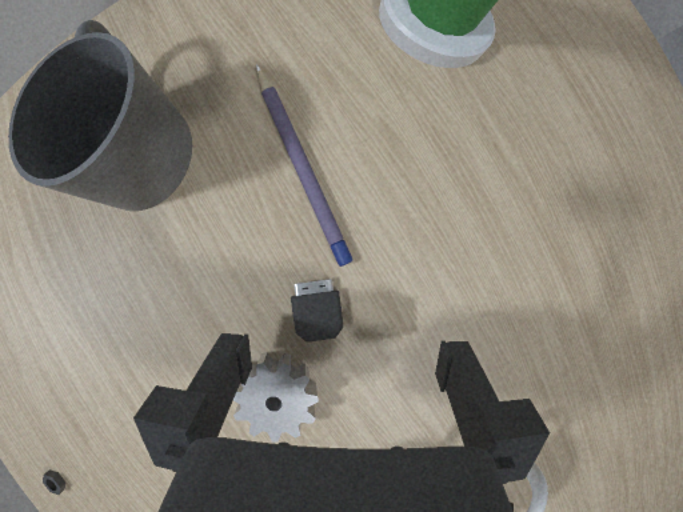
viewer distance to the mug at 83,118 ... 16.6 cm
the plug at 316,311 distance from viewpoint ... 20.5 cm
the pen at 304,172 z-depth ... 20.4 cm
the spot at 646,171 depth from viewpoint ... 25.0 cm
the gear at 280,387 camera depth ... 18.8 cm
